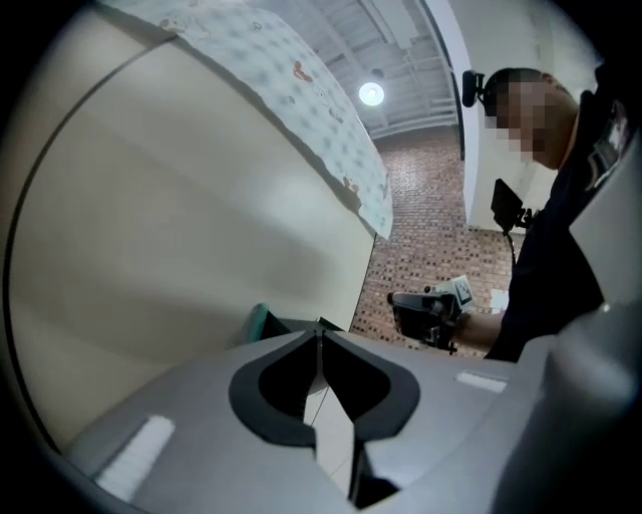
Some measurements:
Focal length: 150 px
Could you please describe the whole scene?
This is a wide-angle indoor view with black gripper jaws at the bottom and a large, pale, smooth surface on the left, with a light-coloured cloth draped above it. On the right, a person in dark clothing wears a device on their head and has a black device at their hand. A round light shines from the ceiling in the background.
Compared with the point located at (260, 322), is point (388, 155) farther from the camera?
yes
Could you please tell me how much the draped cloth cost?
Sorry, the photo can't show that.
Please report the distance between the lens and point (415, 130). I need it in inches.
Around 99.8 inches.
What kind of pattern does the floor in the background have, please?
A brick-like pattern.
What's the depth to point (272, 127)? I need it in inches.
Point (272, 127) sits about 9.9 inches away.
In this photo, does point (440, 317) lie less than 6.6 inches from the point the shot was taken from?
no
